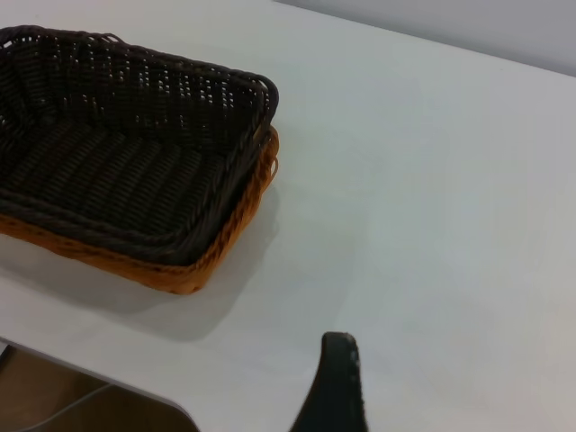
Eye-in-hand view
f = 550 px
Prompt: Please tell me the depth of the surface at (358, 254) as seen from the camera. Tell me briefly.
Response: The distance between the lens and the surface at (358, 254) is 55.3 centimeters.

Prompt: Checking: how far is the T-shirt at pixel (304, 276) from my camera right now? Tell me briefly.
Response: No T-shirt in view, so I can't say.

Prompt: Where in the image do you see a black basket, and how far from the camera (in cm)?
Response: (118, 162), 59.2 centimeters

